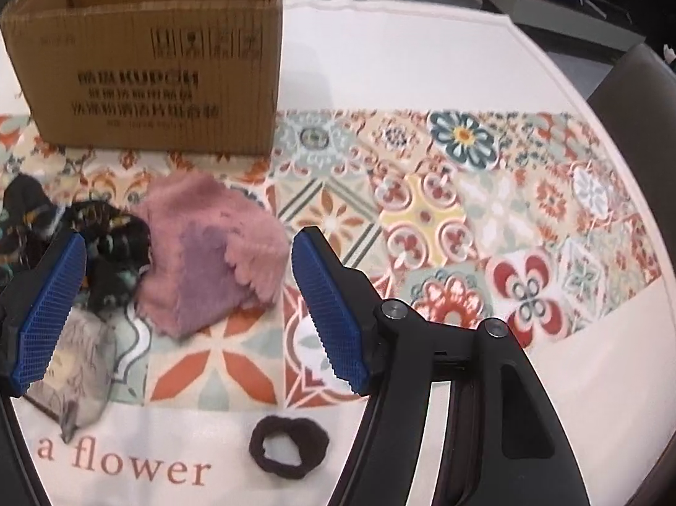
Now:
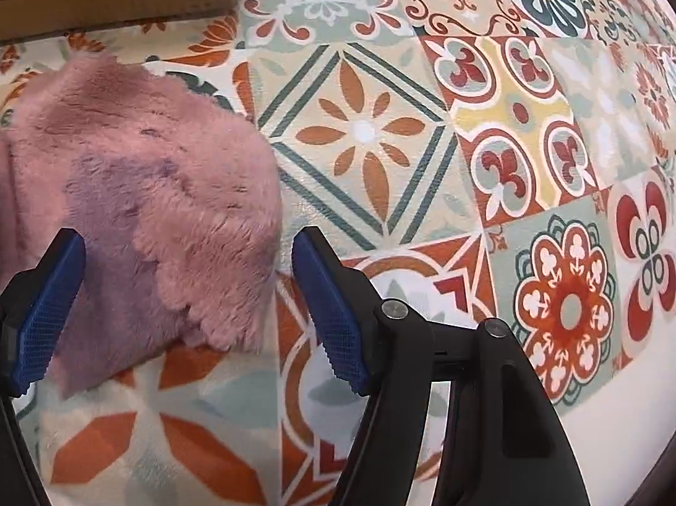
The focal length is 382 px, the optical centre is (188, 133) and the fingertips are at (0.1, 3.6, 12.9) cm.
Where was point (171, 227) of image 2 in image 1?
[244, 250]
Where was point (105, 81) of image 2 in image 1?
[205, 187]
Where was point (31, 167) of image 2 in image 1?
[160, 224]
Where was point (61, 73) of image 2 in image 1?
[176, 178]
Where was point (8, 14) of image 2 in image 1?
[137, 135]
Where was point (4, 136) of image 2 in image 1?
[147, 207]
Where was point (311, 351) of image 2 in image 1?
[299, 320]
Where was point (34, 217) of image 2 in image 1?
[160, 248]
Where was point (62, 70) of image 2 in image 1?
[174, 176]
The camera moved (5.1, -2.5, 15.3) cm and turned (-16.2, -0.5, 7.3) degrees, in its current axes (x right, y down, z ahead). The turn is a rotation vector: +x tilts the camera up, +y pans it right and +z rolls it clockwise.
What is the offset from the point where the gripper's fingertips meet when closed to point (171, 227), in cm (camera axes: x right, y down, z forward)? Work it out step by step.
In image 1: (244, 250)
Lens distortion: too large to triangulate
Depth by eye ≈ 10.8 cm
Right of the camera = (x - centre x) × depth / focal length = (171 - 188) × 10.8 / 382 = -0.5 cm
Down from the camera = (y - centre y) × depth / focal length = (227 - 133) × 10.8 / 382 = 2.7 cm
From the fingertips = (right, down, depth) - fingertips = (-0.5, 2.7, 10.8) - (0.1, 3.6, 12.9) = (-0.6, -0.9, -2.1) cm
If I closed now, would that point be between the fingertips? maybe
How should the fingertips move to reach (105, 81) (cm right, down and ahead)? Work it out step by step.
In image 1: (205, 187)
Lens distortion: small
With the camera's turn undone = (205, 187) rotated by (16.2, 0.5, -7.3) degrees = (208, 76)
Shift in x = 208 - 105 = 103 px
Pixels from centre = 208 - 188 = 20 px
Depth = (focal length × move right - pixels from centre × move ahead) / shift = (382 × 5.1 - 20 × 15.3) / 103 = (1948.2 - 306) / 103 = 1642.2 / 103 = 15.9 cm
Right of the camera = (x - centre x) × depth / focal length = (105 - 188) × 15.9 / 382 = -3.5 cm
Down from the camera = (y - centre y) × depth / focal length = (81 - 133) × 15.9 / 382 = -2.2 cm
From the fingertips = (right, down, depth) - fingertips = (-3.5, -2.2, 15.9) - (0.1, 3.6, 12.9) = (-3.6, -5.8, 3.0) cm
If I closed now, would that point be between the fingertips? no
